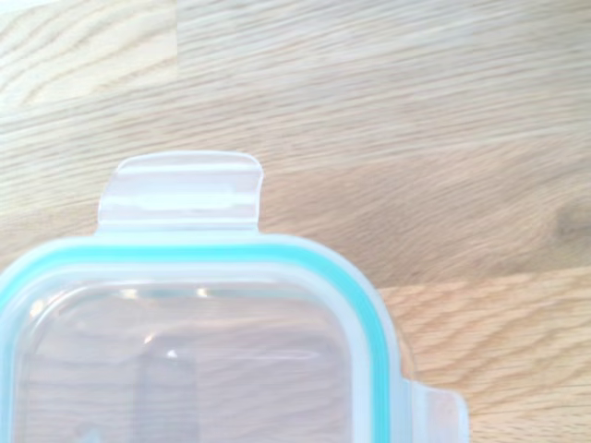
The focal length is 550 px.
> distance from camera to pixel (478, 400)?
0.202 m
> i need the depth for pixel (540, 94)
0.217 m
> At what distance from the camera does pixel (25, 268) appear?
0.243 m
> Depth of pixel (323, 309) from the viewer?
0.217 m
